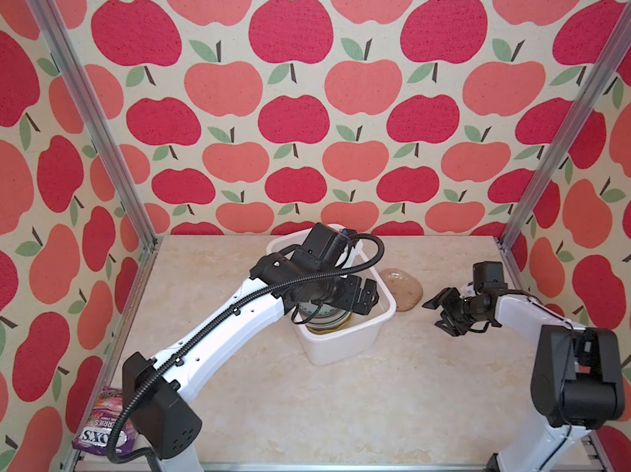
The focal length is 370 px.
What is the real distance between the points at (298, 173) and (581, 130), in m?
0.737
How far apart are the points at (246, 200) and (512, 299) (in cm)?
79.1
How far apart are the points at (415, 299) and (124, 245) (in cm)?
87.0
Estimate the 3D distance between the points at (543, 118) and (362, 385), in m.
0.820
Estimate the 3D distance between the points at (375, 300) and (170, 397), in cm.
42.9
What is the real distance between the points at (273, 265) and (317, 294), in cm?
10.9
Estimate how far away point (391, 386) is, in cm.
92.0
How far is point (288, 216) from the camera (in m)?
1.203
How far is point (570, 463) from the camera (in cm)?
81.2
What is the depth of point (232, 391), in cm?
91.4
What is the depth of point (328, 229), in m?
0.577
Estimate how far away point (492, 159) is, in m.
1.052
